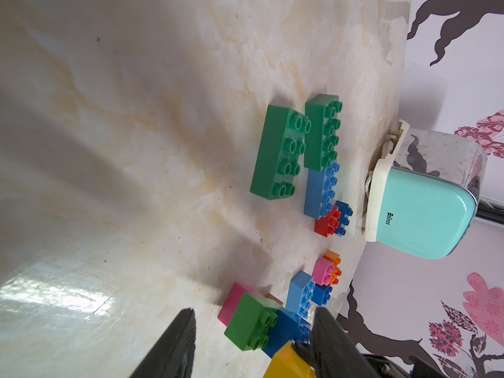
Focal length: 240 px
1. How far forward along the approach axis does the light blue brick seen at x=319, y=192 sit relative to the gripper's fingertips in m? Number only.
0.169
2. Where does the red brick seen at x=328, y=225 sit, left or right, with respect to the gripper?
right
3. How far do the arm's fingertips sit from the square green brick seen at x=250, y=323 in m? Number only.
0.083
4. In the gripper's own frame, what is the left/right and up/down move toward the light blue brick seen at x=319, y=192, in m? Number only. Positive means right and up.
0.076, -0.032
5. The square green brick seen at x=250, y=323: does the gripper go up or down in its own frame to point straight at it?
down
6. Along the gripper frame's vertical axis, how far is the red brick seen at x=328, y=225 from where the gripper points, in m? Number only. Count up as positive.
-0.096
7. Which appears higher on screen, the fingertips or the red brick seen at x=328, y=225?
the red brick seen at x=328, y=225
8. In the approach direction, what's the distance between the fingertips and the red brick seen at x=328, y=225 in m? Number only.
0.202
